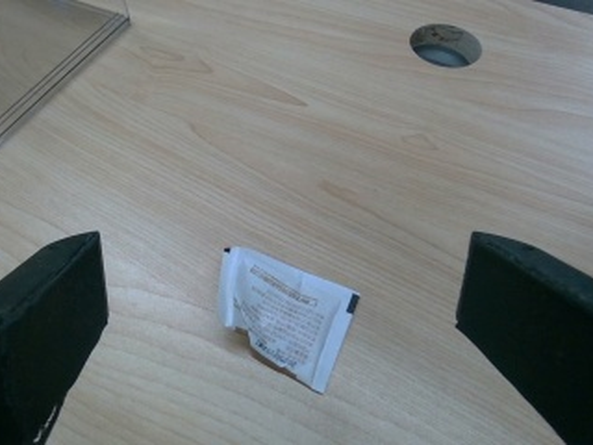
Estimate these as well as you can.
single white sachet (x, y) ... (286, 314)
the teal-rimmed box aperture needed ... not in this picture
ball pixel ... no ball in view
